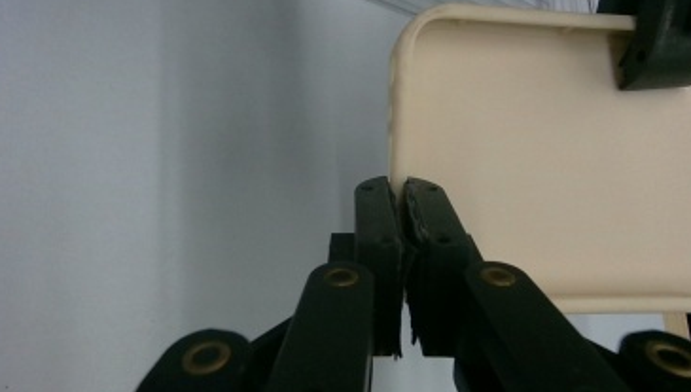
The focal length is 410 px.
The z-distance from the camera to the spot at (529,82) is 3.8 inches.
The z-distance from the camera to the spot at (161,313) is 6.1 inches.
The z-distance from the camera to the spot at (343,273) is 2.8 inches.
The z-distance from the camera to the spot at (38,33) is 5.9 inches.
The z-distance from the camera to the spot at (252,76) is 7.3 inches.
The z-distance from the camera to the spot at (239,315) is 6.6 inches.
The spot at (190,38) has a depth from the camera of 6.9 inches.
